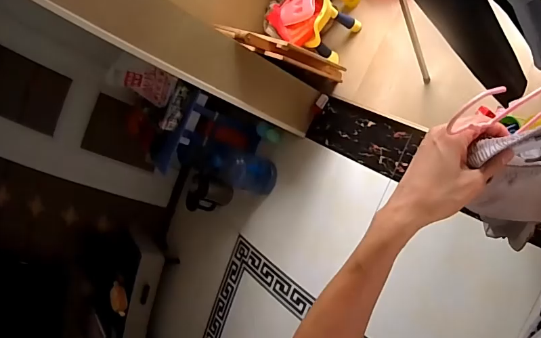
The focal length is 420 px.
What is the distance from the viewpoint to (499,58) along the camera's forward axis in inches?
44.06

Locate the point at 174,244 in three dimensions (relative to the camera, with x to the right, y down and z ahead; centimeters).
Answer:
(-71.5, 53.1, 292.8)

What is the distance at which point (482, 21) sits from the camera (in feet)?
3.272

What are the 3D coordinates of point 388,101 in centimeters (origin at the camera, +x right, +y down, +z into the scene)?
(54.6, -31.4, 186.5)

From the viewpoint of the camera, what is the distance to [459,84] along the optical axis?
1.715m

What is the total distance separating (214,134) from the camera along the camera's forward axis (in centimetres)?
242.5

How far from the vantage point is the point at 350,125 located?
202.0 centimetres

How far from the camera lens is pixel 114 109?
8.399 ft

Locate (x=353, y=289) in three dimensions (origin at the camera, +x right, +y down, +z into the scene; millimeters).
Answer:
(68, 106, 351)

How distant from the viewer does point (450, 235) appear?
4.755 ft

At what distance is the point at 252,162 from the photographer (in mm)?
2330

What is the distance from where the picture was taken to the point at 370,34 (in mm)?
2045
